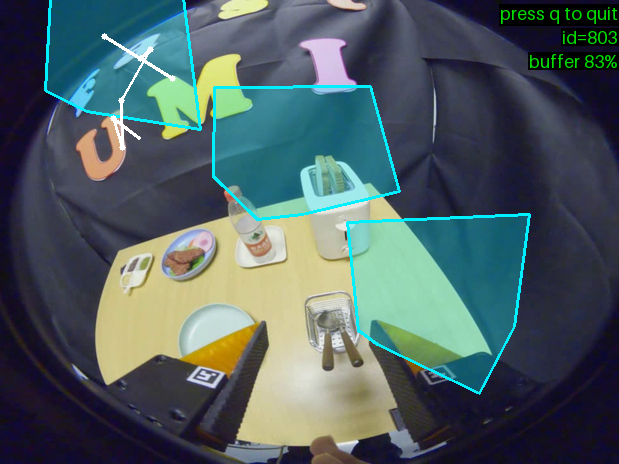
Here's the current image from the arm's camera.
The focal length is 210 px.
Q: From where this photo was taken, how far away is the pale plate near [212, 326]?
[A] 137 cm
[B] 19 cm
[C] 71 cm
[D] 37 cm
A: D
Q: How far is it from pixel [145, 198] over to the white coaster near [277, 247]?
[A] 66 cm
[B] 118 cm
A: A
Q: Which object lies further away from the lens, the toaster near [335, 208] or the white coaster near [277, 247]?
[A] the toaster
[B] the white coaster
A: B
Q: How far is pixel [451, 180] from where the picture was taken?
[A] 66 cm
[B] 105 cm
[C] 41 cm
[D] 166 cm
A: A
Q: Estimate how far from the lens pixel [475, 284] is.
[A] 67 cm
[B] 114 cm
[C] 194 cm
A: A
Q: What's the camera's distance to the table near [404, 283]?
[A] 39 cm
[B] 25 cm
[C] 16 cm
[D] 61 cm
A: A
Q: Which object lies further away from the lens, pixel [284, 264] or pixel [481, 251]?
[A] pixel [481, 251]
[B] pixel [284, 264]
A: A
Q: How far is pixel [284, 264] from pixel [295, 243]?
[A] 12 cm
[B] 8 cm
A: B
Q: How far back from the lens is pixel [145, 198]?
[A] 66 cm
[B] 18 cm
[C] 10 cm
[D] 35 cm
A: A
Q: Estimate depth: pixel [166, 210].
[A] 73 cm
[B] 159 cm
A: A
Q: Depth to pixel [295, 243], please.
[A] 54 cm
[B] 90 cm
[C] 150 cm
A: A
